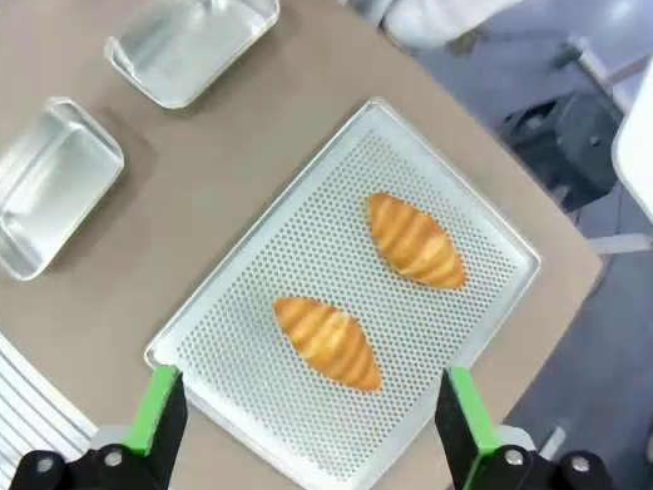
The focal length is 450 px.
Depth estimate for pixel (414, 9), please.
Answer: ~54.4cm
What is the depth value of the tray at (438, 337)?
Answer: ~53.1cm
Which is the closer of the two, pixel (9, 162) or pixel (608, 422)?
Answer: pixel (9, 162)
Report the depth value at pixel (412, 221).
Answer: ~48.9cm
